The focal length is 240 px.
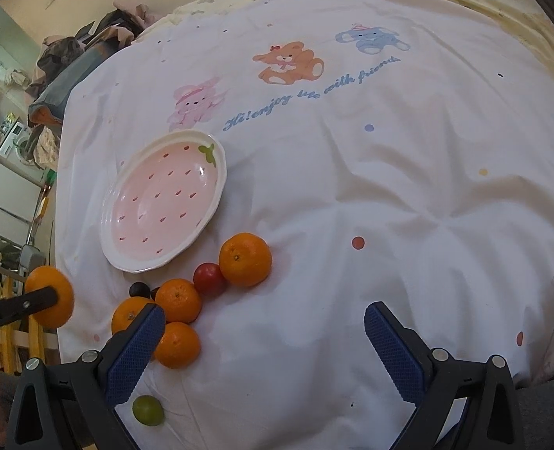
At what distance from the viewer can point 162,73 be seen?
42.7cm

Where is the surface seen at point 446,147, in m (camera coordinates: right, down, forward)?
(0.173, -0.081, 0.192)

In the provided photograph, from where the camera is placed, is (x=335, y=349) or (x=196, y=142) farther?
(x=196, y=142)

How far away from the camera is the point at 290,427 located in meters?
0.13

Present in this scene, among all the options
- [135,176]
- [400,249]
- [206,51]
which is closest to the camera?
[400,249]

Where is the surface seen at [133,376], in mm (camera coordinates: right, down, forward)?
(-55, 58, 67)

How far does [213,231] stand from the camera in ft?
0.79

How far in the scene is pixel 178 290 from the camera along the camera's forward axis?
0.634 feet

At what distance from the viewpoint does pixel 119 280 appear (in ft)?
0.80

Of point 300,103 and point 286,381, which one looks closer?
point 286,381

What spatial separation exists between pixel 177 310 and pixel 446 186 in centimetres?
26.8

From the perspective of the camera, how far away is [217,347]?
17.6cm

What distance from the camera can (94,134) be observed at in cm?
39.0

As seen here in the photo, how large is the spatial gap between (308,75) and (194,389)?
397 millimetres

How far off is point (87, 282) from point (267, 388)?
0.27m

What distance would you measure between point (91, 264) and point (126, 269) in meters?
0.10

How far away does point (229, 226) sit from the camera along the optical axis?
0.23m

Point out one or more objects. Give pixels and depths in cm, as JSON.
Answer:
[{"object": "white quilt", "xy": [353, 191], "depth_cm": 21.1}, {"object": "green grape", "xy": [148, 410], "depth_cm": 14.5}, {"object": "dark grape", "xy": [139, 288], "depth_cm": 22.4}]
